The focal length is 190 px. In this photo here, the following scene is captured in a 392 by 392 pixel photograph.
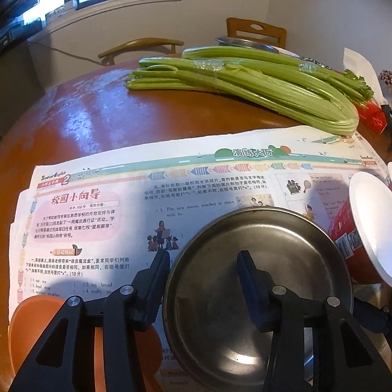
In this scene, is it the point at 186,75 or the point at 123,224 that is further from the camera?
the point at 186,75

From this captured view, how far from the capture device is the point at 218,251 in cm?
12.5

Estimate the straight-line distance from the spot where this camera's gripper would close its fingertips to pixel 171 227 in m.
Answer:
0.034

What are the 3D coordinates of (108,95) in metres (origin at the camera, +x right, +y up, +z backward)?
(-0.161, 0.186, -0.279)

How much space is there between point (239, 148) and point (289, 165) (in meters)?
0.057

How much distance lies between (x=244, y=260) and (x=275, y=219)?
4.6cm

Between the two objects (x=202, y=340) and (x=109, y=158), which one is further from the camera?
(x=109, y=158)

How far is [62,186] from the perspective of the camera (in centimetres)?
16.4

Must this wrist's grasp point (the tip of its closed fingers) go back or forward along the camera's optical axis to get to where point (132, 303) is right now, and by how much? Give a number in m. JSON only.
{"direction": "back", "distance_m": 0.058}

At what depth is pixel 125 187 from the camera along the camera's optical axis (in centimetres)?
16.3

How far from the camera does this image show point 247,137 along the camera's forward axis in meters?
0.204

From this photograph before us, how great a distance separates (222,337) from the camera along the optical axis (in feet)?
0.312

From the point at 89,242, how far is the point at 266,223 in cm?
14.3

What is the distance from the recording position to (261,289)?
7.7 cm

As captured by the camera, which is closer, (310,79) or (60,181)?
(60,181)

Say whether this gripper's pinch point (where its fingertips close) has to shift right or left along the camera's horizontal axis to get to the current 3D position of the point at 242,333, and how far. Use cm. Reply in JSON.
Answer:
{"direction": "right", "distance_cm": 2.3}

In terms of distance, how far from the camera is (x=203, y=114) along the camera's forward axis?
0.231 meters

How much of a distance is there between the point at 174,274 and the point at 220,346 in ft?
0.194

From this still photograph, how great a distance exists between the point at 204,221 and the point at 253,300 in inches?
3.13

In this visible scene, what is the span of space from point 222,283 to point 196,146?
13.5cm

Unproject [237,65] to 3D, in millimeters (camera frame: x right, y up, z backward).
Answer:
(58, 194, -220)

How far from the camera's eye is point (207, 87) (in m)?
0.258

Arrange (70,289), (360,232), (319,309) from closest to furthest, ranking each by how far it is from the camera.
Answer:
(319,309) < (360,232) < (70,289)

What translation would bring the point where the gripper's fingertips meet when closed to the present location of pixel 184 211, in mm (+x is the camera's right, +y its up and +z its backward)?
(-16, 30, -23)

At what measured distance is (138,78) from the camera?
10.74 inches

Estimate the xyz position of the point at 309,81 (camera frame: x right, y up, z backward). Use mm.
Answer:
(168, 178, -205)

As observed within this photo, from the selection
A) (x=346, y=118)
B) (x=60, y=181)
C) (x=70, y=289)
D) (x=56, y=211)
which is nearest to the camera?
(x=70, y=289)
